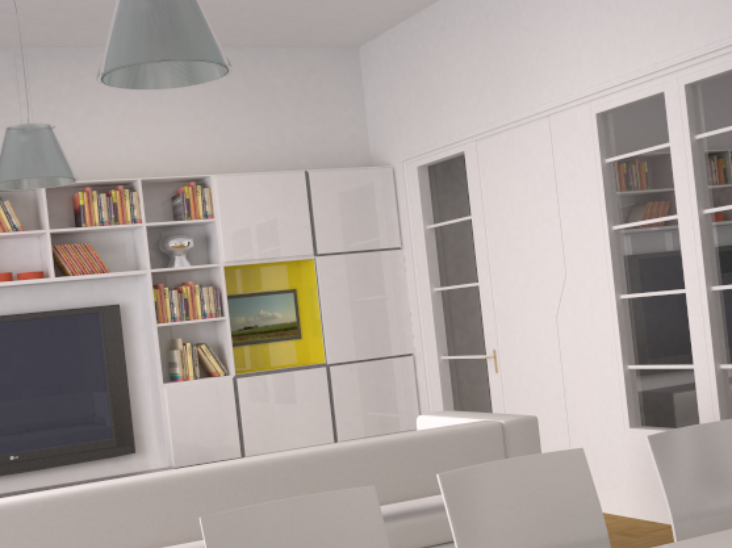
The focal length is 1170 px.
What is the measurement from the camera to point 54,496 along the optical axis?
410 centimetres

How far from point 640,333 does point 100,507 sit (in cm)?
360

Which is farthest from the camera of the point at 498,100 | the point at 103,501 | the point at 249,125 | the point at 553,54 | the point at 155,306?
the point at 249,125

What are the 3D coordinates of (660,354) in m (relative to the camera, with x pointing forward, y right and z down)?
(6.53, 1.65, 0.45)

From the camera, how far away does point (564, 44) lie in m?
7.03

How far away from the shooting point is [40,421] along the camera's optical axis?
801cm

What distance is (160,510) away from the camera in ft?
14.0

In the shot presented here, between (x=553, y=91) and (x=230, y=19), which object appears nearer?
(x=553, y=91)

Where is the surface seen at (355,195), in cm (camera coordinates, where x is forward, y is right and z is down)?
(895, -8, -60)

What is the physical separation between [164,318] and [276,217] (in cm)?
112

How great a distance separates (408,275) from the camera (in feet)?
29.7

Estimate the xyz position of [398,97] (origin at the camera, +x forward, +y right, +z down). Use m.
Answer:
(8.95, 0.25, -1.34)

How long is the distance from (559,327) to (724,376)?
1402mm

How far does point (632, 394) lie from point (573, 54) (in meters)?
2.04

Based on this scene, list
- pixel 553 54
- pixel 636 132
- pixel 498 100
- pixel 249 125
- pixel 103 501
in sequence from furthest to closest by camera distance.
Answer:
pixel 249 125 → pixel 498 100 → pixel 553 54 → pixel 636 132 → pixel 103 501

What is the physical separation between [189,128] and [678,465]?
20.0 ft

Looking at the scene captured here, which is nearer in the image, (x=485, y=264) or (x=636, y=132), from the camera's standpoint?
(x=636, y=132)

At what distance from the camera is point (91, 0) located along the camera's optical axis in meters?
7.38

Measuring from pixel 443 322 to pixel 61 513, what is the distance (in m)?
4.98

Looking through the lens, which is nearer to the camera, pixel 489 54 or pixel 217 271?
pixel 489 54

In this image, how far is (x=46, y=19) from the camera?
768cm

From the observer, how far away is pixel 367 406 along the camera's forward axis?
8856mm

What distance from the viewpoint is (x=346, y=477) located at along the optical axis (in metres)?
4.58
